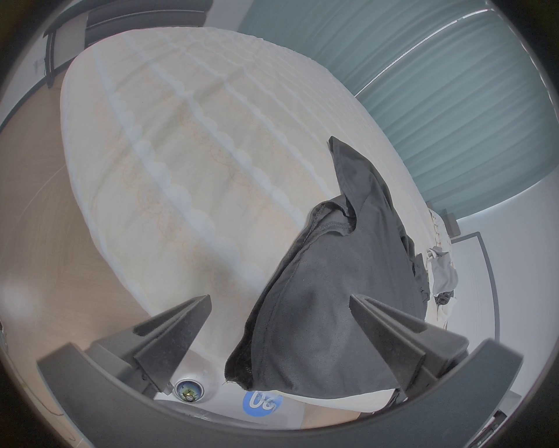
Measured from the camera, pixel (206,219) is 11 cm away.
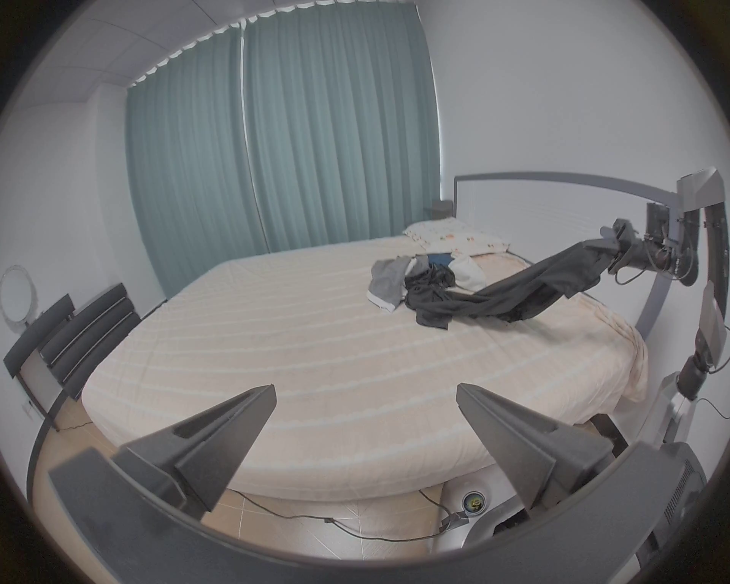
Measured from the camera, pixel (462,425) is 28 cm away.
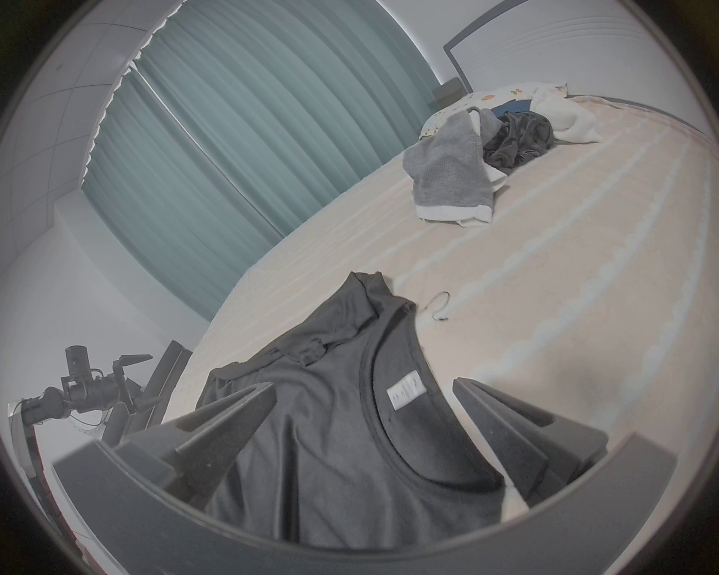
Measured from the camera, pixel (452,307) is 18 cm away.
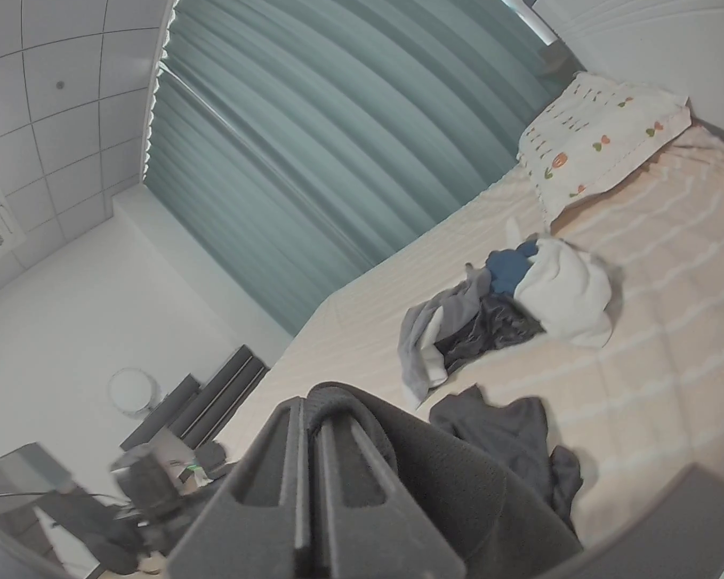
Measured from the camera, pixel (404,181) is 163 cm away.
